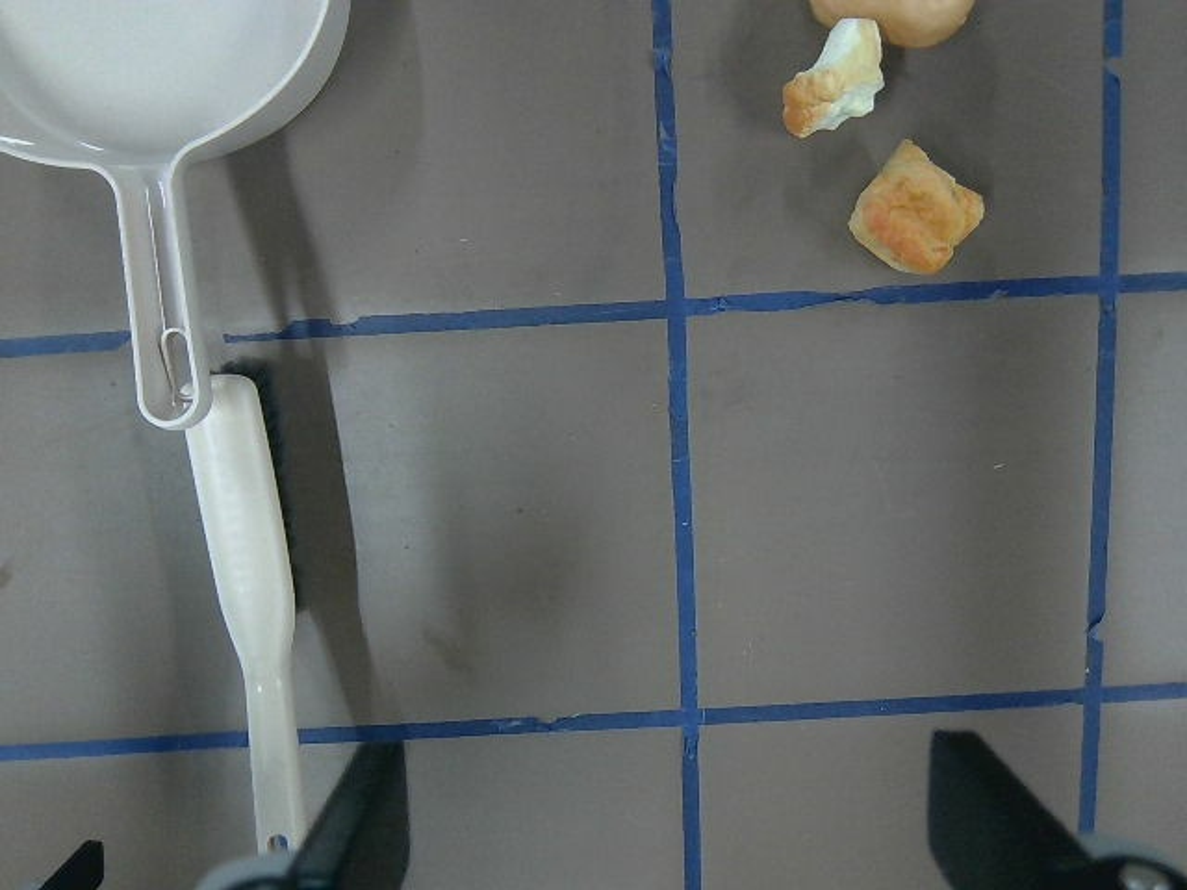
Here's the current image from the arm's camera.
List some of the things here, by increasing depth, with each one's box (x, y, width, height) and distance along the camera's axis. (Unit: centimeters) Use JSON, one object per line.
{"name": "golden pastry piece", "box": [783, 19, 102, 118], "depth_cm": 40.6}
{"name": "golden pastry piece", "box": [849, 139, 136, 135], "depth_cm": 42.9}
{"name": "white brush", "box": [185, 375, 121, 478], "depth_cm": 43.6}
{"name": "white plastic pan", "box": [0, 0, 349, 428], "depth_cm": 45.8}

